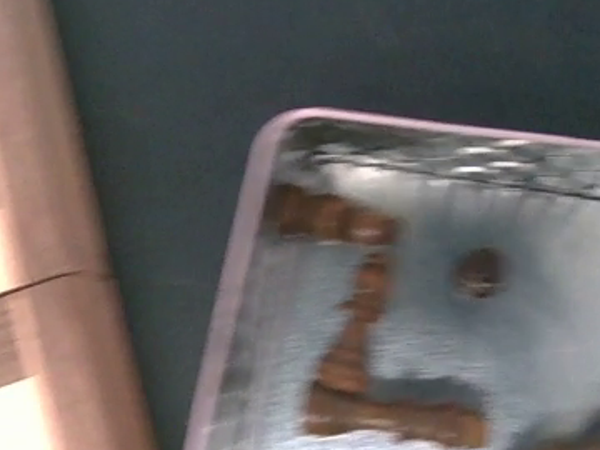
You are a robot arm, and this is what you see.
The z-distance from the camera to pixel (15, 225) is 21.1 centimetres.
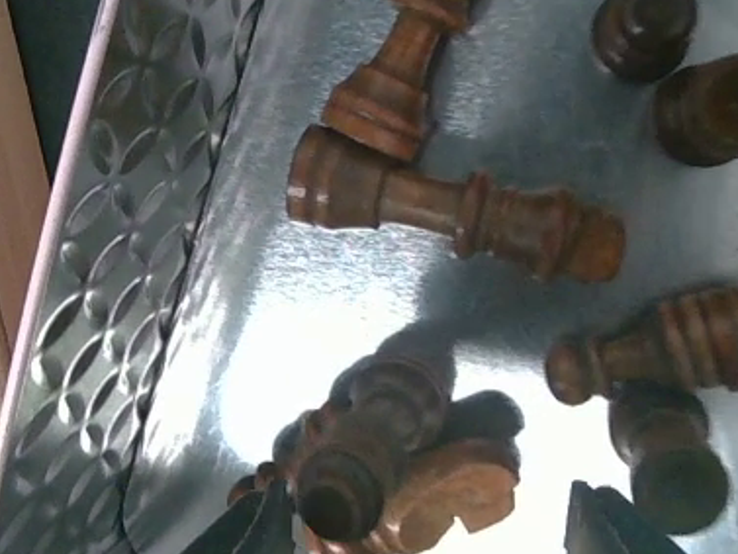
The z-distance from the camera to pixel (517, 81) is 13.0 centimetres.
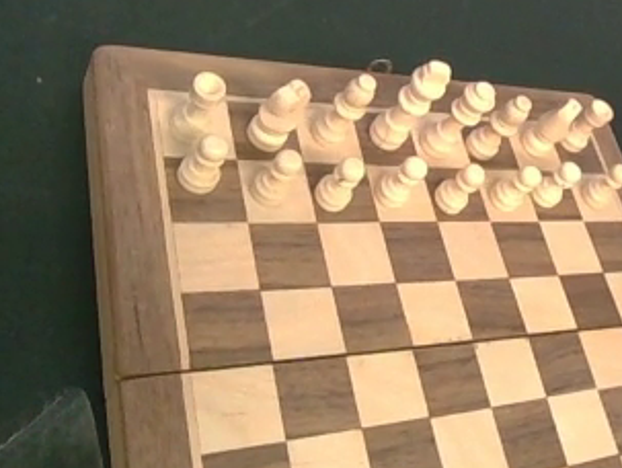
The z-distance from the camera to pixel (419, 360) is 33.1 centimetres.
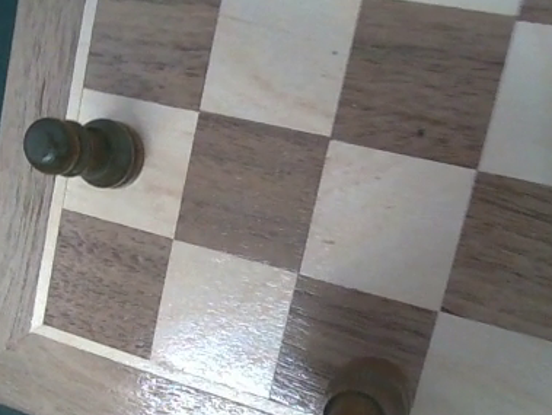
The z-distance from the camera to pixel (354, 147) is 12.1 centimetres.
